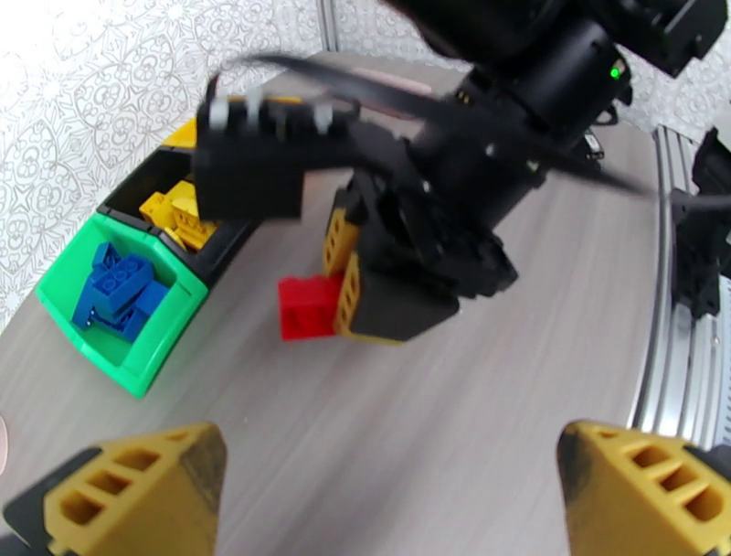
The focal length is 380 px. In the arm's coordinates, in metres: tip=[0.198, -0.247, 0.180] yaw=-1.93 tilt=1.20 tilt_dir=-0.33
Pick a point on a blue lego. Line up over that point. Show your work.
Blue lego: at (118, 286)
Going straight down, the gripper lands at: (403, 506)
Error right in the picture ≈ -0.241 m
Error up in the picture ≈ 0.142 m
Picture right, in the arm's axes = (cos(yaw), sin(yaw)) = (cos(-1.93), sin(-1.93)) = (-0.352, -0.936)
Picture up, in the arm's axes = (-sin(yaw), cos(yaw)) = (0.936, -0.352)
Move = error right × picture right + error up × picture up = -0.241 × (-0.352, -0.936) + 0.142 × (0.936, -0.352) = (0.218, 0.176) m
Target = tip + move = (0.198, -0.247) + (0.218, 0.176) = (0.416, -0.071) m
Distance to move = √(0.218² + 0.176²) = 0.280 m
Lined up before moving (within 0.02 m)? 0.280 ≥ 0.02, so no
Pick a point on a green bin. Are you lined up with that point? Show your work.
Green bin: at (132, 366)
Going straight down, the gripper lands at: (403, 506)
Error right in the picture ≈ -0.217 m
Error up in the picture ≈ 0.082 m
Picture right, in the arm's axes = (cos(yaw), sin(yaw)) = (cos(-1.93), sin(-1.93)) = (-0.352, -0.936)
Picture up, in the arm's axes = (-sin(yaw), cos(yaw)) = (0.936, -0.352)
Move = error right × picture right + error up × picture up = -0.217 × (-0.352, -0.936) + 0.082 × (0.936, -0.352) = (0.153, 0.174) m
Target = tip + move = (0.198, -0.247) + (0.153, 0.174) = (0.351, -0.073) m
Distance to move = √(0.153² + 0.174²) = 0.232 m
Lined up (within 0.02 m)? 0.232 ≥ 0.02, so no
